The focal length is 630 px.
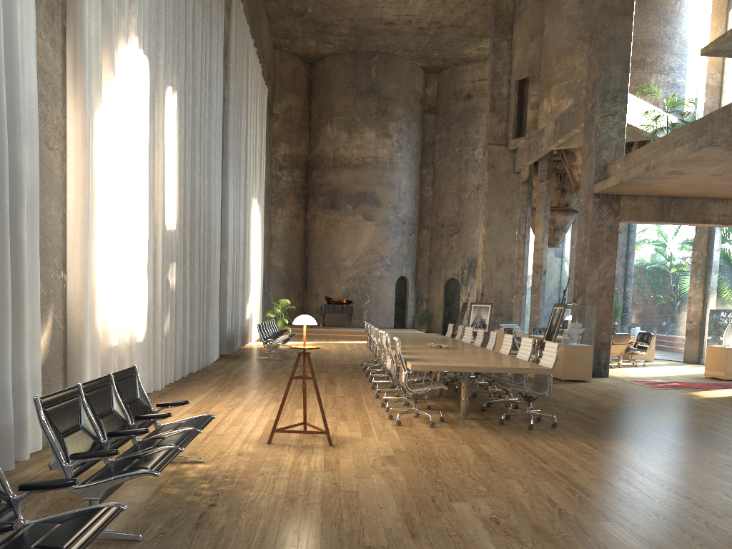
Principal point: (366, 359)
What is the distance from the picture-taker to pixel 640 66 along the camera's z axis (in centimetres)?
1560

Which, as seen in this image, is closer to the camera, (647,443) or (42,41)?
(42,41)

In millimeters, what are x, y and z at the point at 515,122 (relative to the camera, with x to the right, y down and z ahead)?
(4636, -7367, 19540)

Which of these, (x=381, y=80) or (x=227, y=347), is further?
(x=381, y=80)

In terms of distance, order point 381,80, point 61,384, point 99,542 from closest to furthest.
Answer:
point 99,542
point 61,384
point 381,80

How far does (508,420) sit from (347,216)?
64.2ft

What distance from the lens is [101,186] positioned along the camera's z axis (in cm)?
643

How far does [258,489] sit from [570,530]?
224 centimetres

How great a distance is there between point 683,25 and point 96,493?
17.9 metres

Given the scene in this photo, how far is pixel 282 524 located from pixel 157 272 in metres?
5.75

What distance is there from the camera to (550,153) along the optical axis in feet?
62.5

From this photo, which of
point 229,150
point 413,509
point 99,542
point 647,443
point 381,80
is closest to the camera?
point 99,542

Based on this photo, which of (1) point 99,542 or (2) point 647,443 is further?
(2) point 647,443

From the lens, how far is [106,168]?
21.9ft

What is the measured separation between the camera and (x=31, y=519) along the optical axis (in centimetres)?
395

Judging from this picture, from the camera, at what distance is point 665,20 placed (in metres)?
15.5

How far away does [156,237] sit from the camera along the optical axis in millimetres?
8697

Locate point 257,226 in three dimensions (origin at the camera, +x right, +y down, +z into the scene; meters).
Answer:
(-3.50, -4.29, 20.32)

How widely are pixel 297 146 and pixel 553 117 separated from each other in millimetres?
12816

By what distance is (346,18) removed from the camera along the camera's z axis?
2255 cm

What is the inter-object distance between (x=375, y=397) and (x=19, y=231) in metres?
5.66

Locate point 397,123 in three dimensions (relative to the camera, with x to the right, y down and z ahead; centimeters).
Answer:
(132, -981, 2611)

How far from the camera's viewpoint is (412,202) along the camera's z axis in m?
27.2
